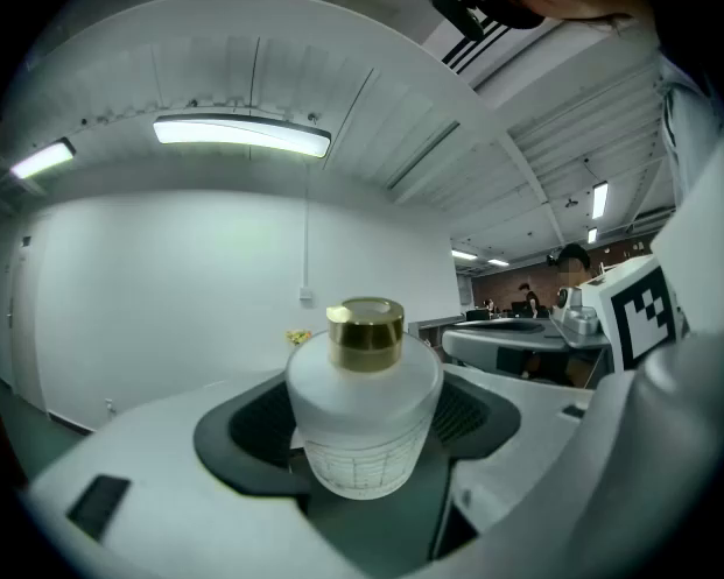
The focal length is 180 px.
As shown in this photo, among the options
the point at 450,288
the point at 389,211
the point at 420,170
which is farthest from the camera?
the point at 450,288

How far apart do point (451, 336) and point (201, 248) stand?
5.136 ft

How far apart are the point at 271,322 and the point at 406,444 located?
132.1 cm

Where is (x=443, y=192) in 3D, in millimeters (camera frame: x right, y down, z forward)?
(1089, -1293, 2041)

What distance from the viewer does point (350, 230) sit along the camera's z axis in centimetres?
160.7

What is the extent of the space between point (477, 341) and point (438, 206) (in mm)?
2791

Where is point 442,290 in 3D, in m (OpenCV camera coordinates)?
(1.029, 0.018, 2.134)

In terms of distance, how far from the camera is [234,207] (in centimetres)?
114.6

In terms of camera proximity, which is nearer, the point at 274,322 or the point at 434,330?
the point at 274,322

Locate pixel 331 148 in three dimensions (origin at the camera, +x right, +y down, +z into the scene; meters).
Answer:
(-0.277, -1.269, 1.314)

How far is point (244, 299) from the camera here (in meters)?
1.128

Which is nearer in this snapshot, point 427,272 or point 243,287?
point 243,287

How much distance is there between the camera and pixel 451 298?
7.272ft

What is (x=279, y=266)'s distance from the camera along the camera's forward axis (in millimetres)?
1273

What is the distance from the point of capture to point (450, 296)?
220.8 cm

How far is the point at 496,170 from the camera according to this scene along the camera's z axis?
5.026ft

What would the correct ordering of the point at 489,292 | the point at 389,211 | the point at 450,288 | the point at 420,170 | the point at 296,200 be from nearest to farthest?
1. the point at 296,200
2. the point at 420,170
3. the point at 389,211
4. the point at 450,288
5. the point at 489,292

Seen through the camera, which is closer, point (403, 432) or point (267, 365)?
point (403, 432)

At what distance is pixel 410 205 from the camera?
81.93 inches

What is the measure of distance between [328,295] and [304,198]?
2.943 ft

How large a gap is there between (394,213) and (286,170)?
1.235 metres

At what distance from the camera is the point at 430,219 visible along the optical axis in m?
2.236

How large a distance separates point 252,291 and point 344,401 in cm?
134.5
